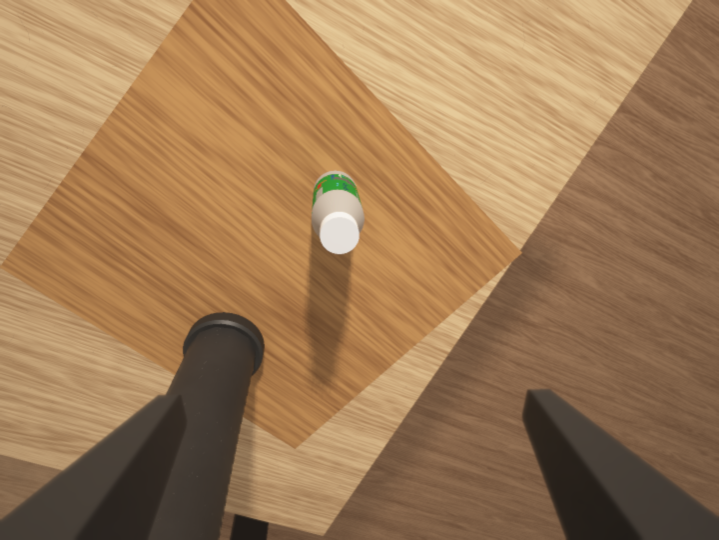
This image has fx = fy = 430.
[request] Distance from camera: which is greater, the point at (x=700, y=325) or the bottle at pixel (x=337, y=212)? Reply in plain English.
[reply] The point at (x=700, y=325), by depth.
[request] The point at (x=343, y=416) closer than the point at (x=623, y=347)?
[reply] Yes.
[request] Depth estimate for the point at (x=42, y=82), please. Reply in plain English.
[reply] About 15.2 inches from the camera.
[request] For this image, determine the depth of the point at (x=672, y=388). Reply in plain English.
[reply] Roughly 71.3 inches.
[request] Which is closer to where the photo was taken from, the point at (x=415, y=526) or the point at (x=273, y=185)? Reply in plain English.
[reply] Should be the point at (x=273, y=185).
